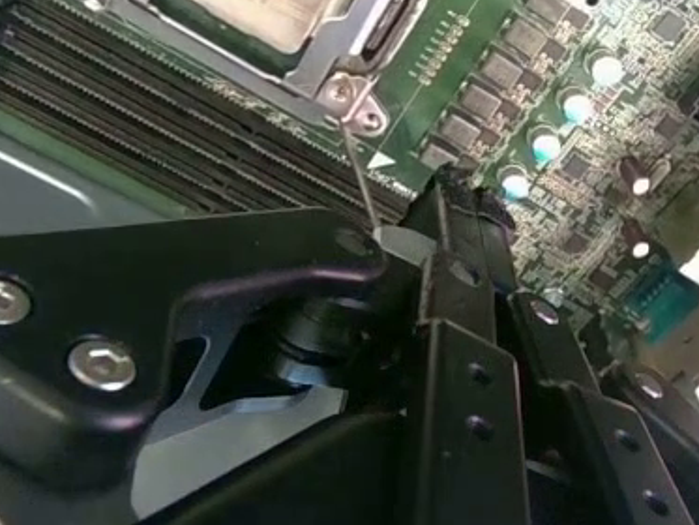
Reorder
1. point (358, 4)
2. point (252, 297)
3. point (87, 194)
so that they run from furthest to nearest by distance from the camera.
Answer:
point (87, 194) > point (358, 4) > point (252, 297)

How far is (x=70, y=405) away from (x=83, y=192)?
177mm

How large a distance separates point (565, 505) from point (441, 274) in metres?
0.042

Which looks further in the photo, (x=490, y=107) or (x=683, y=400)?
(x=490, y=107)

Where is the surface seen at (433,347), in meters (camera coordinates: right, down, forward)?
(0.011, 0.011, 0.093)

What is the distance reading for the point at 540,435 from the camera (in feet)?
0.327

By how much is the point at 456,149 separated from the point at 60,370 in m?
0.163

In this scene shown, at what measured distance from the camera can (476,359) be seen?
0.094 metres

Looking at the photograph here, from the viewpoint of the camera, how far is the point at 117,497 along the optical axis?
0.072m

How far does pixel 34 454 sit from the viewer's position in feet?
0.224

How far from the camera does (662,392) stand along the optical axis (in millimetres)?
113

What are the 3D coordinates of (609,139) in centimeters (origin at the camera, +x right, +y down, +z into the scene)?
(7.6, -3.6, 21.1)

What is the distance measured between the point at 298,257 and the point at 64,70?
0.471 feet

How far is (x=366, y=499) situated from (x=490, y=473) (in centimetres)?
1.3

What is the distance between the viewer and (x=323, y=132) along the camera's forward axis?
21.9 centimetres

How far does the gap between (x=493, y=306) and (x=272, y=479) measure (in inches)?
2.13

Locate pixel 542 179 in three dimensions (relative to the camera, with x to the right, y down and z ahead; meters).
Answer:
(0.058, -0.025, 0.219)

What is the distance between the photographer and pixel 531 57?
198mm

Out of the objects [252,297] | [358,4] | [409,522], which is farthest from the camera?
[358,4]

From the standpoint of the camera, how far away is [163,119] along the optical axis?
0.219m

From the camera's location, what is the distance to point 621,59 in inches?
7.79

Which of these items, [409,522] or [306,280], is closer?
[409,522]

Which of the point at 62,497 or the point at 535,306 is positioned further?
the point at 535,306
